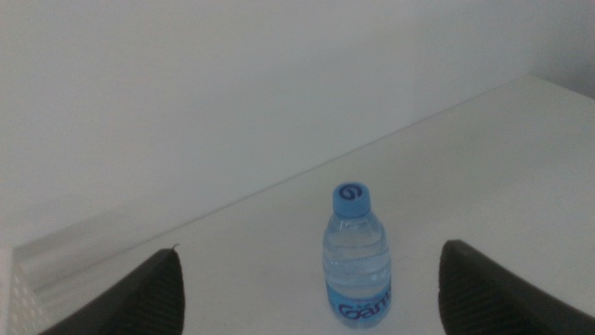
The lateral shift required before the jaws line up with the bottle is 4.8 cm right.
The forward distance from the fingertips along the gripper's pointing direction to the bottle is 20.6 cm.
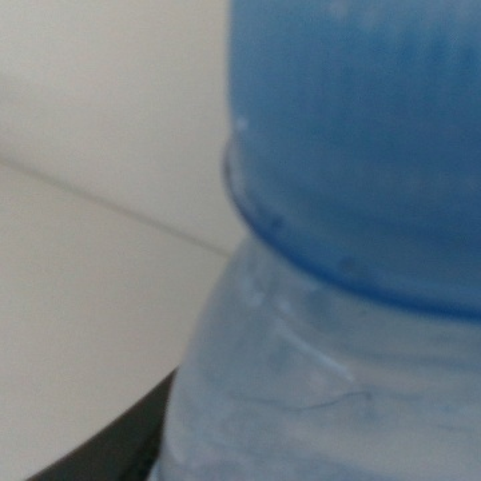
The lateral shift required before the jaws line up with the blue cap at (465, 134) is 6.1 cm right.
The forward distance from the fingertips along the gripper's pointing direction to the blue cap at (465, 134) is 20.7 cm.
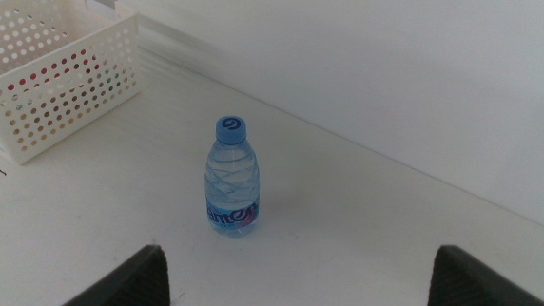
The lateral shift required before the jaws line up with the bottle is 5.6 cm left.
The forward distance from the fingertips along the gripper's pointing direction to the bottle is 33.5 cm.
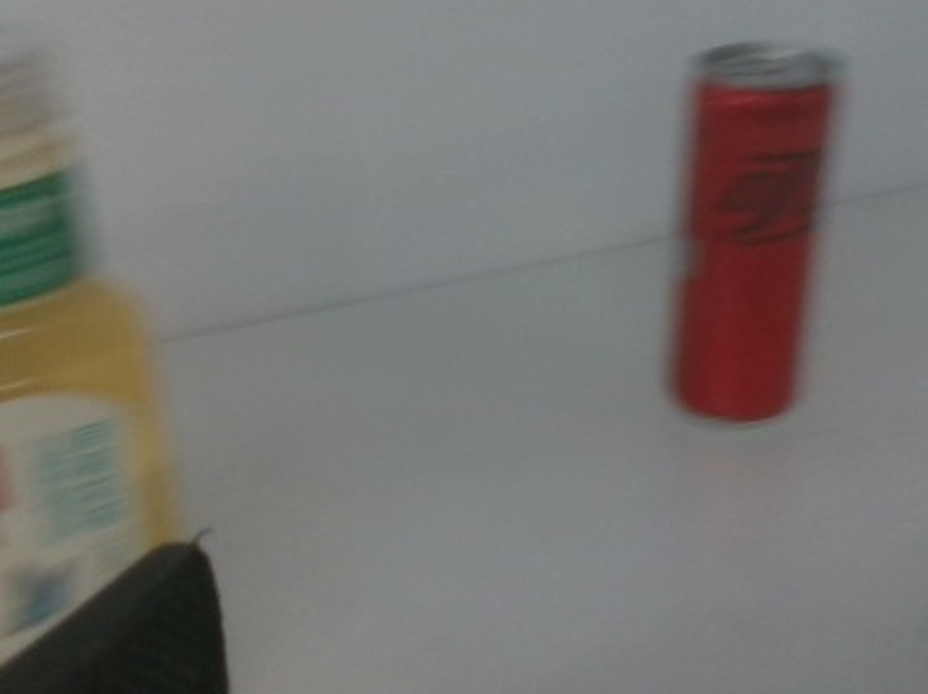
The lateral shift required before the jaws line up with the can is 7.5 cm right.
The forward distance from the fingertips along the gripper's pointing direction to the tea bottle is 15.3 cm.
